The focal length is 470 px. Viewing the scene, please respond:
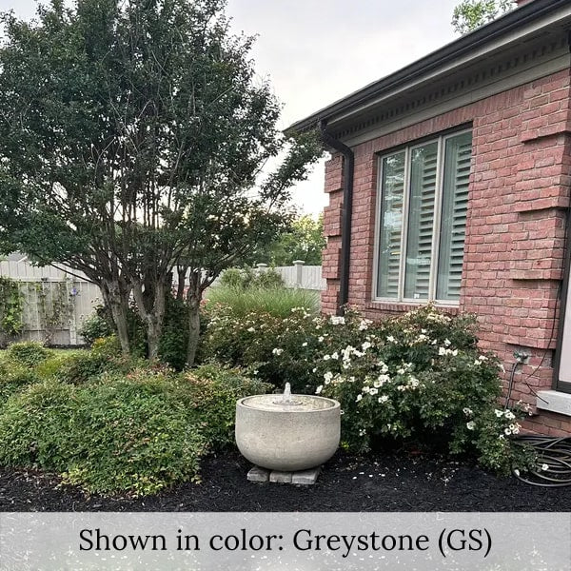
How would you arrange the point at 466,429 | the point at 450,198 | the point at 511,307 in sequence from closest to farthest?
the point at 466,429
the point at 511,307
the point at 450,198

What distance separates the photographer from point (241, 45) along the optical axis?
17.8 ft

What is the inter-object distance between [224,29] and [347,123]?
6.42 ft

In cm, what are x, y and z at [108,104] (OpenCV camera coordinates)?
(-185, -189, 491)

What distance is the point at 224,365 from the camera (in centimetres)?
536

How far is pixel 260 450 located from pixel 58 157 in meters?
3.79

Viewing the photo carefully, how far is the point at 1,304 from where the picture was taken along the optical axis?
31.0ft

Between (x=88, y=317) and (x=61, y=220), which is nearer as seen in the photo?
(x=61, y=220)

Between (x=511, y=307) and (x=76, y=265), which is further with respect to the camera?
(x=76, y=265)

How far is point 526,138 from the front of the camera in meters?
4.23

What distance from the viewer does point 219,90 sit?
5.03 metres

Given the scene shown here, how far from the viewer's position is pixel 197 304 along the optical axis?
5617 millimetres

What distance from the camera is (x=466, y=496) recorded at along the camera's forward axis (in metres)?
3.09

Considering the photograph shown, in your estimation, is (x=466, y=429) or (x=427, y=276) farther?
(x=427, y=276)

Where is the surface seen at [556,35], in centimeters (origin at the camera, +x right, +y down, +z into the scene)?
(224, -207, 390)

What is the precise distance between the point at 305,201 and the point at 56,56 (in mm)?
3030

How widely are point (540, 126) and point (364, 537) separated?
365 centimetres

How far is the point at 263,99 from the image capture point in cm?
550

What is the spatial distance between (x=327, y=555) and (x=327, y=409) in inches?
38.6

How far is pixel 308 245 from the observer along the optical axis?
31.1m

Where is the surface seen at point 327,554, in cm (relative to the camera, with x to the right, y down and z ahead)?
(23, 147, 257)

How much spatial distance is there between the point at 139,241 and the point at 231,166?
1.37 metres

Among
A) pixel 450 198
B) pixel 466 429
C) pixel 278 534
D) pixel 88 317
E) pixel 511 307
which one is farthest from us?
pixel 88 317
